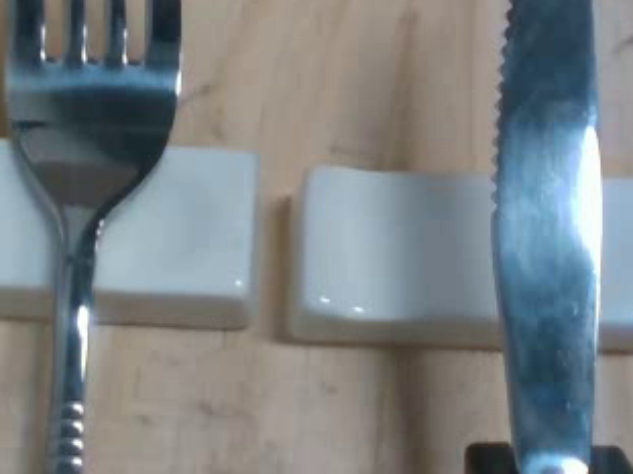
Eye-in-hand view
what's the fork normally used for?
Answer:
it's used for picking up and eating food.
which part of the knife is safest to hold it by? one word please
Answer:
handle
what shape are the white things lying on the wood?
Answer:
they're rectangular blocks with slightly rounded corners.
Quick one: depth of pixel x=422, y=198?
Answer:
The depth is 23.8cm.
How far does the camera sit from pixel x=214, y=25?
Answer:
Somewhere near 26.9cm.
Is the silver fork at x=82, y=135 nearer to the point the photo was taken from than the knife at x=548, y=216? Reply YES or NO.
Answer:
NO
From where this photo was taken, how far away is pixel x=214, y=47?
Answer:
It's 26.7cm away.
